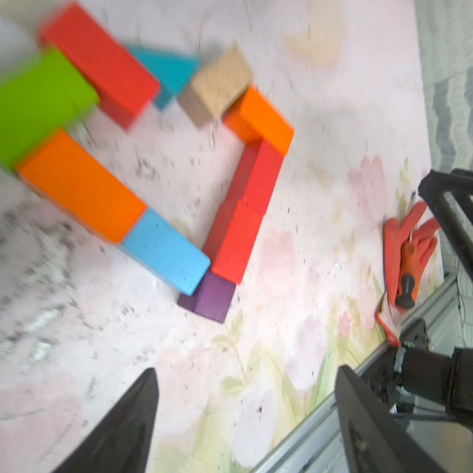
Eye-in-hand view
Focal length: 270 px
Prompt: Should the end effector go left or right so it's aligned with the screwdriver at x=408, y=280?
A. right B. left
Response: A. right

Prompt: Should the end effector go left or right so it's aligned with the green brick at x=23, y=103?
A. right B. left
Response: B. left

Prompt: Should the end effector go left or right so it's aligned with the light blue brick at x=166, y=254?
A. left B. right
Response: A. left

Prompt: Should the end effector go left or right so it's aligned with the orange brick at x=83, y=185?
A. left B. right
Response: A. left

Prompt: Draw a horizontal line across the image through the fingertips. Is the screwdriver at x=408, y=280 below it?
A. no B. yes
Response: A. no

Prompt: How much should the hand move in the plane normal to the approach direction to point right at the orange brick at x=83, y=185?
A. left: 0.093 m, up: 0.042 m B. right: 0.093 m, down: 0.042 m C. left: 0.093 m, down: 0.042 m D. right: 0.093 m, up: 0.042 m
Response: A. left: 0.093 m, up: 0.042 m

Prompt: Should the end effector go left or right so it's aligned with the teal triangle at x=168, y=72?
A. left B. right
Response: A. left

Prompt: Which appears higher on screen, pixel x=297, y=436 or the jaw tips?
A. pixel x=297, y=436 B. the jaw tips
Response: B. the jaw tips

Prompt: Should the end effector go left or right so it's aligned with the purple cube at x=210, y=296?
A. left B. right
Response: A. left

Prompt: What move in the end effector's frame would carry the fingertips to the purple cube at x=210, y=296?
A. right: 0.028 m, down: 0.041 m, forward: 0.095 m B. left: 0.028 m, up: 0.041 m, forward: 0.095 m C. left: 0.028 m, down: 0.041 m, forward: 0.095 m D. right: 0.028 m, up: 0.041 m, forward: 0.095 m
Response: C. left: 0.028 m, down: 0.041 m, forward: 0.095 m

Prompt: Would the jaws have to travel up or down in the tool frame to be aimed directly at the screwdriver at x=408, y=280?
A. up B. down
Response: B. down

